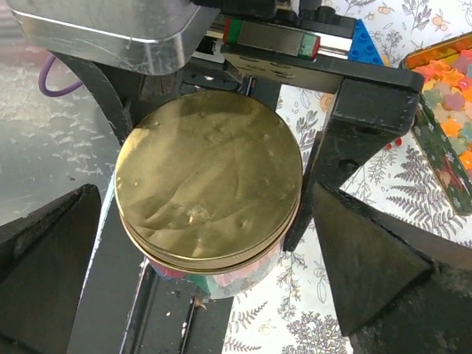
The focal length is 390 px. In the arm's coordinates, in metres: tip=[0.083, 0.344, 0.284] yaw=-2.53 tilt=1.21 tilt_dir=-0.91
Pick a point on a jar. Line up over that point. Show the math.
Jar: at (210, 169)
Spot straight below the gripper: (209, 197)
Gap right in the picture ≈ 0.000 m
Gap up in the picture ≈ 0.012 m
Picture right, in the arm's axes = (cos(yaw), sin(yaw)) = (cos(-2.53), sin(-2.53)) = (-0.819, -0.574)
Picture up, in the arm's axes = (-sin(yaw), cos(yaw)) = (0.574, -0.819)
Move = gap right × picture right + gap up × picture up = 0.000 × (-0.819, -0.574) + 0.012 × (0.574, -0.819) = (0.007, -0.010) m
Goal = tip + move = (0.083, 0.344) + (0.007, -0.010) = (0.090, 0.334) m
Distance to move = √(0.007² + (-0.010)²) = 0.012 m
Already lined up (within 0.02 m)? 0.012 < 0.02, so yes
